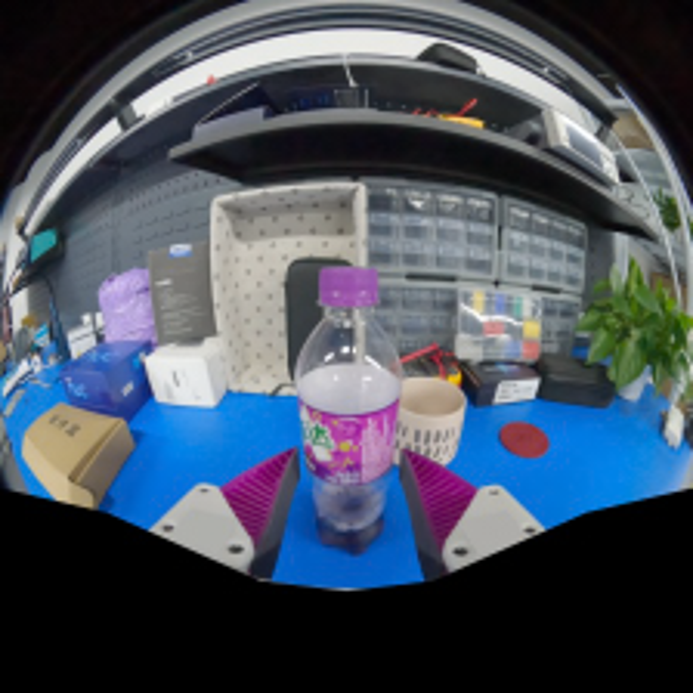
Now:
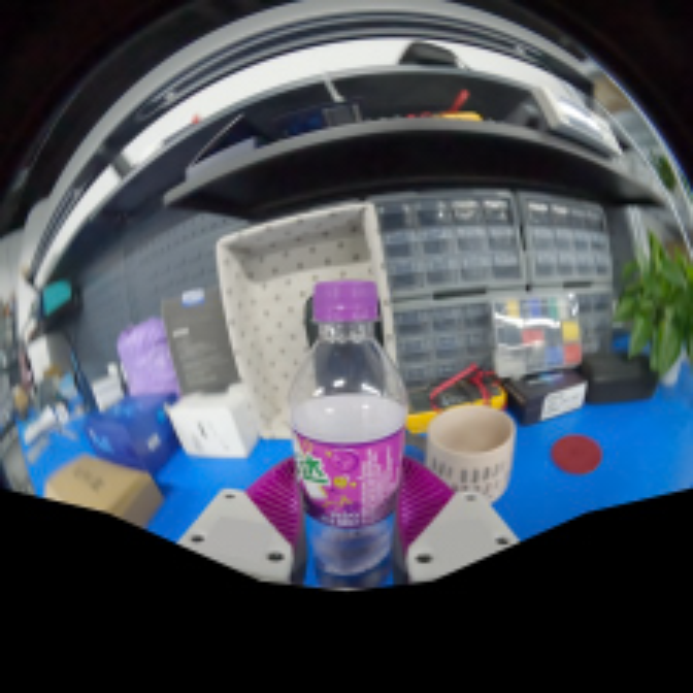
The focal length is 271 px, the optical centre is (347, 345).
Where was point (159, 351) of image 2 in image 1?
[139, 300]
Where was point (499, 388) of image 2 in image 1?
[456, 368]
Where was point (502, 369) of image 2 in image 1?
[461, 352]
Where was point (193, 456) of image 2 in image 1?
[164, 404]
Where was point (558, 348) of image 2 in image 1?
[517, 342]
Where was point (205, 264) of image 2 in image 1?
[192, 219]
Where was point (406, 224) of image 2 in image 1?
[392, 207]
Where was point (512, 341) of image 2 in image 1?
[473, 332]
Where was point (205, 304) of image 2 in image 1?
[191, 258]
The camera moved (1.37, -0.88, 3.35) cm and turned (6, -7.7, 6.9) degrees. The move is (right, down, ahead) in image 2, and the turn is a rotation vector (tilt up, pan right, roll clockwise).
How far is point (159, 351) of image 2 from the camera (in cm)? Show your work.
Same point in image 1: (139, 300)
Lens distortion: too large to triangulate
Depth by eye ~ 46.5 cm
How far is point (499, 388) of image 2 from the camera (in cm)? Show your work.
Same point in image 1: (456, 368)
Lens distortion: too large to triangulate
Depth by eye ~ 39.3 cm
